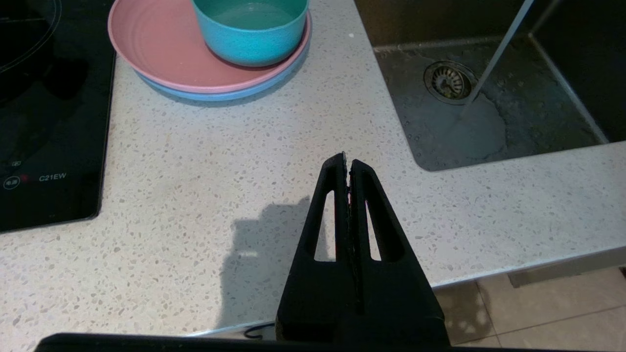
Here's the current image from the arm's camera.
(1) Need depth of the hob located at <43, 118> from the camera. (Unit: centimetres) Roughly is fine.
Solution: Roughly 31 centimetres from the viewpoint.
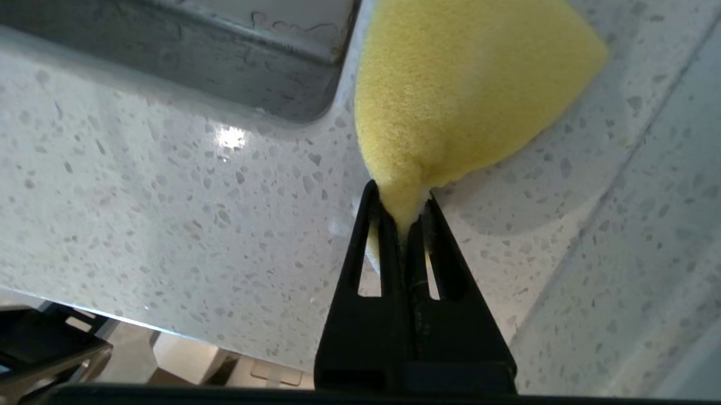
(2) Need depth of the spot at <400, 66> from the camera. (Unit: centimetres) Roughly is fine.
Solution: Roughly 10 centimetres from the viewpoint.
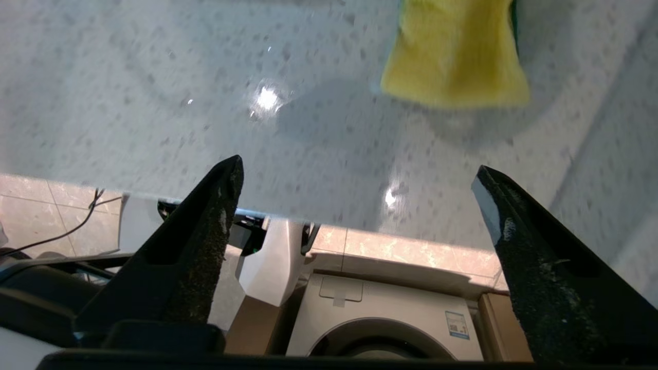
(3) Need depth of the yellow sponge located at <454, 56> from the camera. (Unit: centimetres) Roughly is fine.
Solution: Roughly 11 centimetres from the viewpoint.
